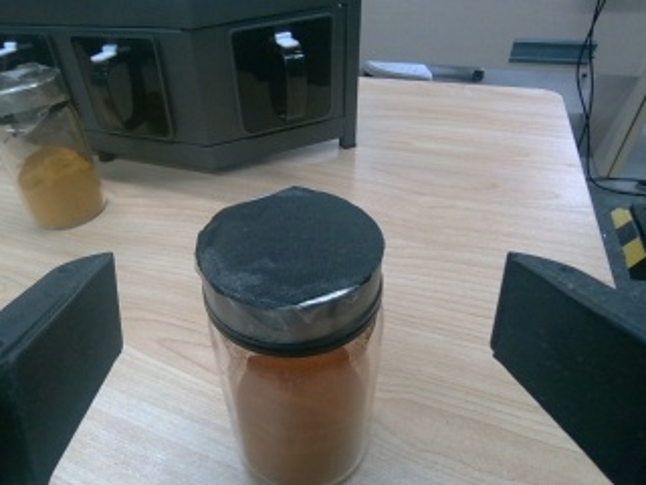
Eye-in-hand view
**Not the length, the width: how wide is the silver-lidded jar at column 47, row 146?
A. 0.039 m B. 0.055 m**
B

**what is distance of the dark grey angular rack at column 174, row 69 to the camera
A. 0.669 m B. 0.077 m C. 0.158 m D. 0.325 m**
D

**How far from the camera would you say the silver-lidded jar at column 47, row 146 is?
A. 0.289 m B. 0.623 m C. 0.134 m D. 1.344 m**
A

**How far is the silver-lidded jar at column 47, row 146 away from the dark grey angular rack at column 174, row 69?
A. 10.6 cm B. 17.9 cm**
A

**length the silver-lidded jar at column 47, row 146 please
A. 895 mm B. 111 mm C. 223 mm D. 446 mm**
B

